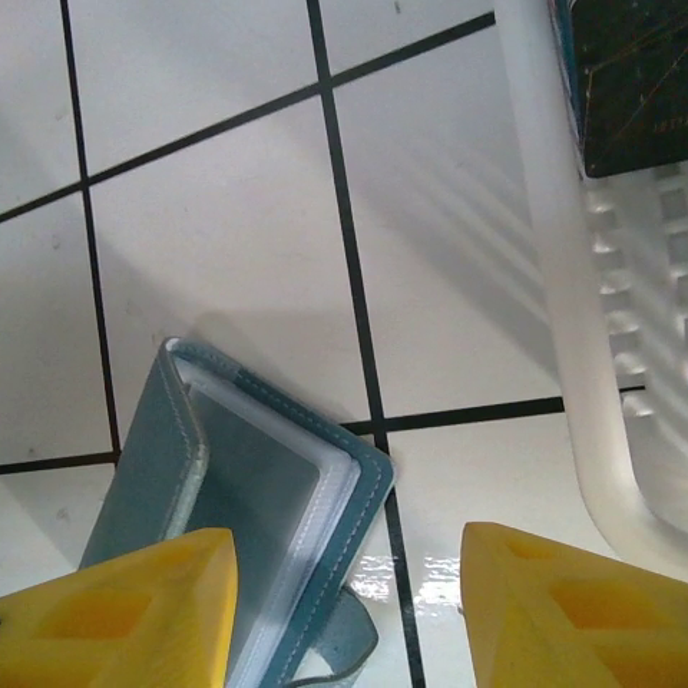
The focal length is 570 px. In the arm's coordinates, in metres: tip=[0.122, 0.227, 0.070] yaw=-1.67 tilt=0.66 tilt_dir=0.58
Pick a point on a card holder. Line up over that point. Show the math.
Card holder: pixel (234, 502)
Where the gripper would land: (449, 486)
Error right in the picture ≈ -0.062 m
Error up in the picture ≈ -0.007 m
Picture right, in the arm's axes = (cos(yaw), sin(yaw)) = (cos(-1.67), sin(-1.67)) = (-0.099, -0.995)
Picture up, in the arm's axes = (-sin(yaw), cos(yaw)) = (0.995, -0.099)
Move = error right × picture right + error up × picture up = -0.062 × (-0.099, -0.995) + (-0.007) × (0.995, -0.099) = (-0.001, 0.062) m
New position = tip + move = (0.122, 0.227) + (-0.001, 0.062) = (0.121, 0.289) m
Distance to move = √((-0.001)² + 0.062²) = 0.062 m
Lined up before moving (within 0.02 m)? 0.062 ≥ 0.02, so no
